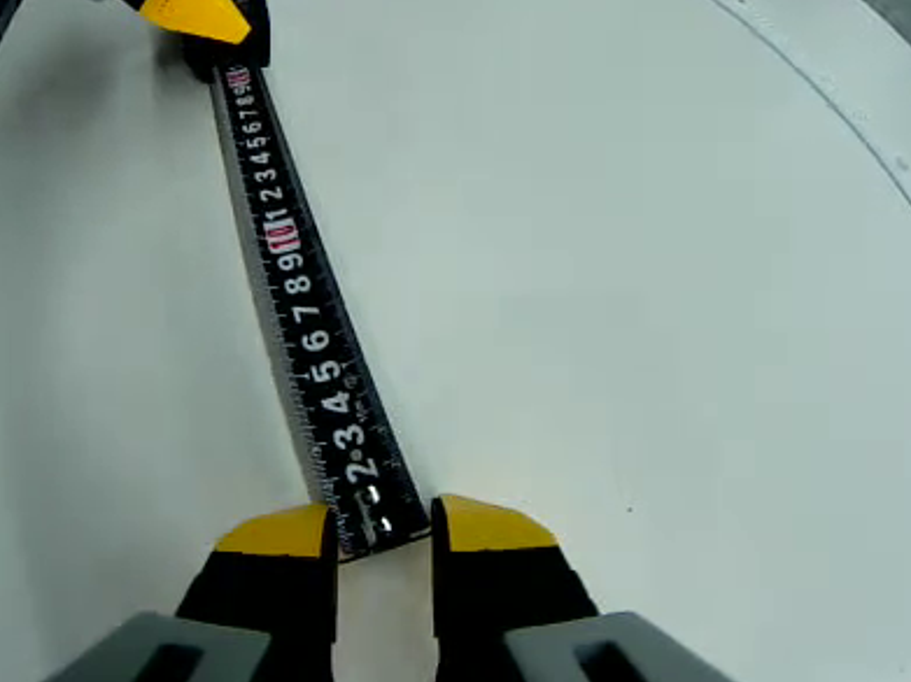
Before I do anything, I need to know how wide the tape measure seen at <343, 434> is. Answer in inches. 1.0
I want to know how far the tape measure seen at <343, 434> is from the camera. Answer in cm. 12.1
